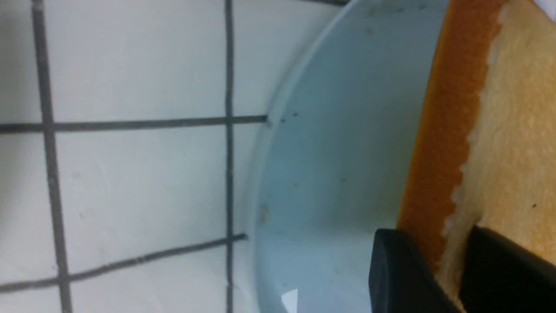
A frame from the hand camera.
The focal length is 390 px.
Is pixel (534, 26) out past 5 cm from the camera? Answer: Yes.
How far is pixel (509, 84) away from pixel (150, 21) (cm)? Tell me briefly. Answer: They're about 10.0 cm apart.
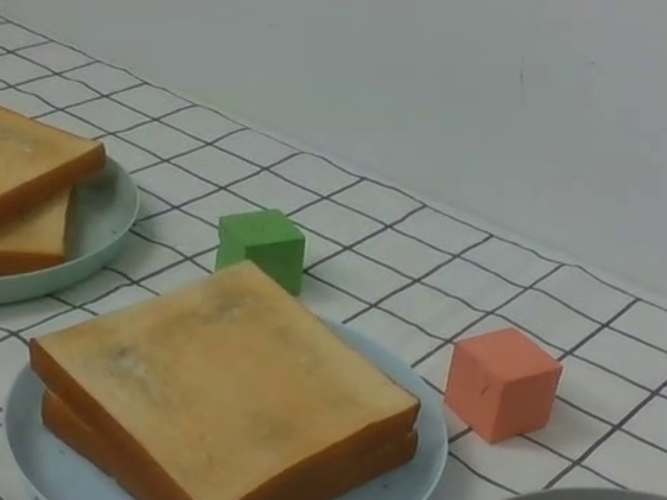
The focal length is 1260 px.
Is pixel (557, 408) out past 30 cm from the camera? Answer: Yes.
How far is pixel (557, 408) away from pixel (156, 28) (cm)? Tell me briefly. Answer: They're about 43.2 cm apart.
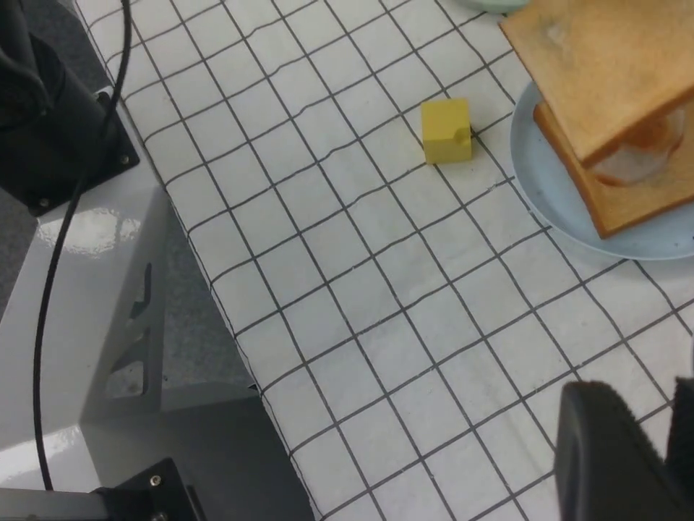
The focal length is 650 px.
Is pixel (663, 312) out past 20 cm from the camera? Answer: Yes.
How far is pixel (369, 363) away from pixel (663, 312) (cm)? Tell me briefly. Answer: They're about 20.5 cm apart.
